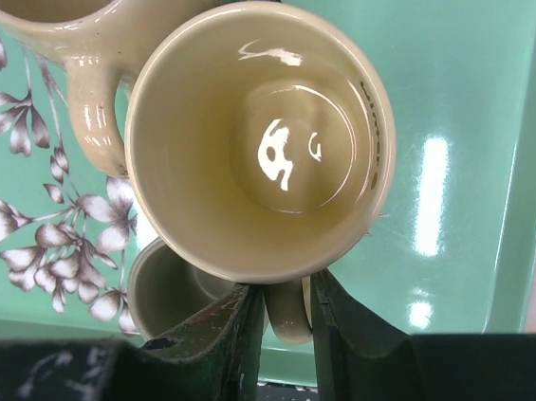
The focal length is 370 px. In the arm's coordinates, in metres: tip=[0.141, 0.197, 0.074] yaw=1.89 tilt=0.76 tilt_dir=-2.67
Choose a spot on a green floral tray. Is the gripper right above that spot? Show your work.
Green floral tray: at (470, 114)
Going straight down, the gripper lands at: (289, 281)
Gap right in the picture ≈ 0.083 m
Gap up in the picture ≈ 0.075 m
Picture right, in the arm's axes = (cos(yaw), sin(yaw)) = (cos(1.89), sin(1.89)) = (-0.314, 0.949)
Picture up, in the arm's axes = (-sin(yaw), cos(yaw)) = (-0.949, -0.314)
Move = gap right × picture right + gap up × picture up = 0.083 × (-0.314, 0.949) + 0.075 × (-0.949, -0.314) = (-0.097, 0.055) m
Goal = tip + move = (0.141, 0.197) + (-0.097, 0.055) = (0.044, 0.252) m
Length of the move = √((-0.097)² + 0.055²) = 0.112 m
Lined up (within 0.02 m)? 0.112 ≥ 0.02, so no
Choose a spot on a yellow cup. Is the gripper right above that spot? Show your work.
Yellow cup: at (261, 142)
Going straight down, the gripper lands at: (289, 281)
Gap right in the picture ≈ -0.011 m
Gap up in the picture ≈ 0.054 m
Picture right, in the arm's axes = (cos(yaw), sin(yaw)) = (cos(1.89), sin(1.89)) = (-0.314, 0.949)
Picture up, in the arm's axes = (-sin(yaw), cos(yaw)) = (-0.949, -0.314)
Move = gap right × picture right + gap up × picture up = -0.011 × (-0.314, 0.949) + 0.054 × (-0.949, -0.314) = (-0.048, -0.027) m
Goal = tip + move = (0.141, 0.197) + (-0.048, -0.027) = (0.093, 0.170) m
Length of the move = √((-0.048)² + (-0.027)²) = 0.055 m
Lined up (within 0.02 m)? 0.055 ≥ 0.02, so no
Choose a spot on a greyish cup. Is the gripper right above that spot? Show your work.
Greyish cup: at (167, 289)
Going straight down, the gripper lands at: (289, 281)
Gap right in the picture ≈ -0.066 m
Gap up in the picture ≈ -0.014 m
Picture right, in the arm's axes = (cos(yaw), sin(yaw)) = (cos(1.89), sin(1.89)) = (-0.314, 0.949)
Picture up, in the arm's axes = (-sin(yaw), cos(yaw)) = (-0.949, -0.314)
Move = gap right × picture right + gap up × picture up = -0.066 × (-0.314, 0.949) + (-0.014) × (-0.949, -0.314) = (0.034, -0.058) m
Goal = tip + move = (0.141, 0.197) + (0.034, -0.058) = (0.175, 0.139) m
Length of the move = √(0.034² + (-0.058)²) = 0.067 m
Lined up (within 0.02 m)? 0.067 ≥ 0.02, so no
